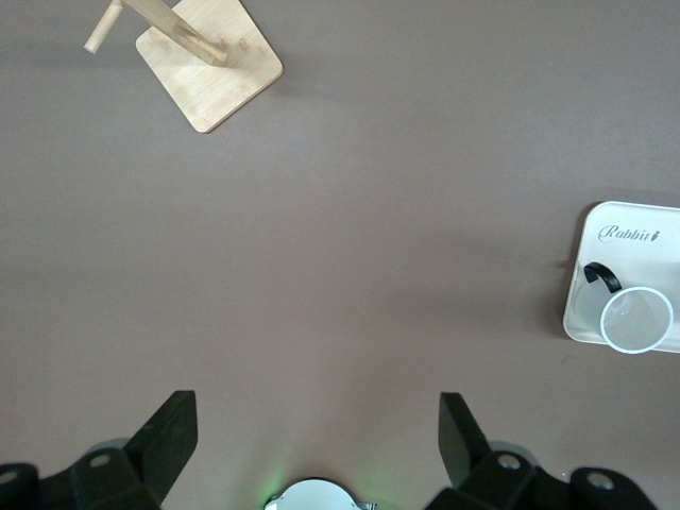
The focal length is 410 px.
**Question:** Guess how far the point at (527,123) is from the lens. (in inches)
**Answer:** 23.4

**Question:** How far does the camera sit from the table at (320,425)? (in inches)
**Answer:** 27.8

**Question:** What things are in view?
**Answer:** A wooden stand, a tray, a cup, black gripper parts and a white rounded object

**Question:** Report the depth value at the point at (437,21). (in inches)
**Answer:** 22.6

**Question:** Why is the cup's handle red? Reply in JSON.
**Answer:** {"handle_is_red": false, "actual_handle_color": "black"}

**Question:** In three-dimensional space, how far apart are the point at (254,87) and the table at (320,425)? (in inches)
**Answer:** 21.8

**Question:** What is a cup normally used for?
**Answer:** Holding drinks

